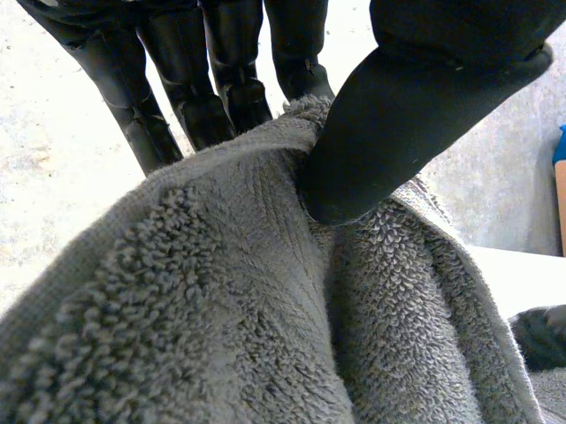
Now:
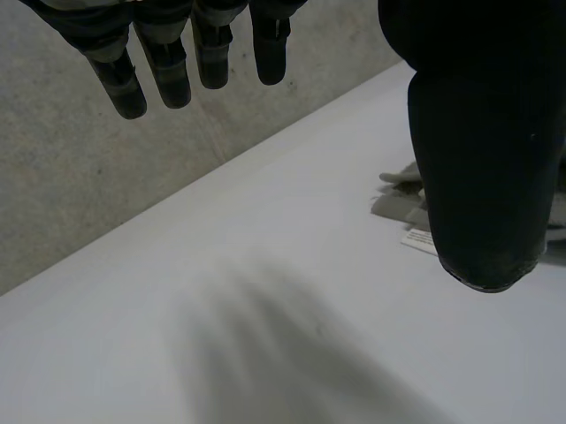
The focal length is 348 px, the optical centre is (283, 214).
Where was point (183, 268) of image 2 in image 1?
out of view
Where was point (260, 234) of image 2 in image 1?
out of view
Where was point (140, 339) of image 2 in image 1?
out of view
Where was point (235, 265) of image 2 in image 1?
out of view
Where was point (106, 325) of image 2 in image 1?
out of view
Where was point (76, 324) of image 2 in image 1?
out of view
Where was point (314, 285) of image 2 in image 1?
out of view
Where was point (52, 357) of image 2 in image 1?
out of view
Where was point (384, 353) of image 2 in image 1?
out of view
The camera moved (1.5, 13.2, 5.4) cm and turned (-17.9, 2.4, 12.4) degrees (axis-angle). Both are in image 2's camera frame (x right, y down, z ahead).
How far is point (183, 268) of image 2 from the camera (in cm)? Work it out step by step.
Same point in image 1: out of view, so can't triangulate
Estimated depth ≈ 40.5 cm
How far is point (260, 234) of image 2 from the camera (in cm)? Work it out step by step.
Same point in image 1: out of view, so can't triangulate
Estimated depth ≈ 40.1 cm
